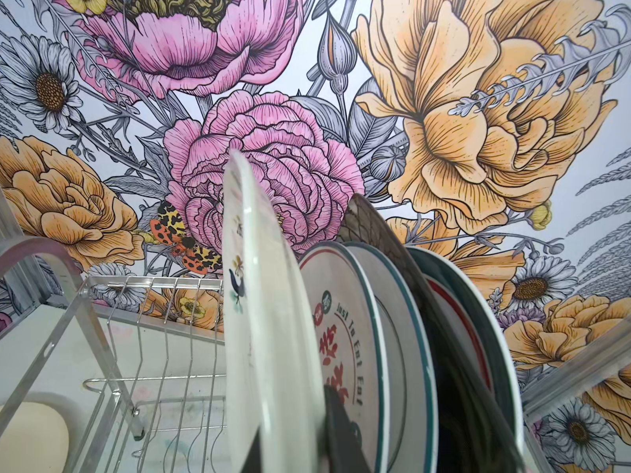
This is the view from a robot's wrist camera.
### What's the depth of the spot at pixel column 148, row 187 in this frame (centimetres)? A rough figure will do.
45 cm.

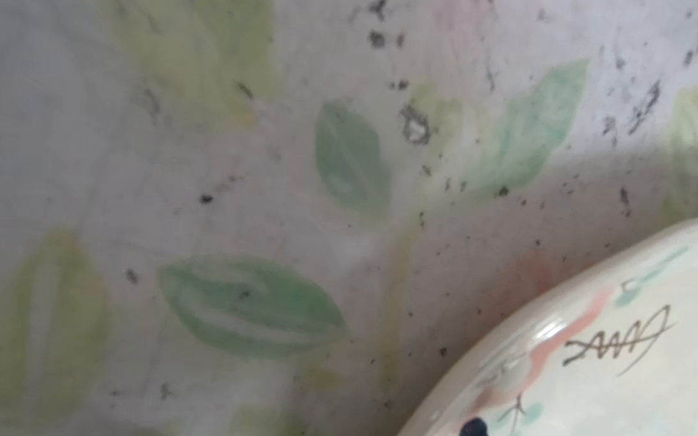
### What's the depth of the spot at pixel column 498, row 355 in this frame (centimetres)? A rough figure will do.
10 cm.

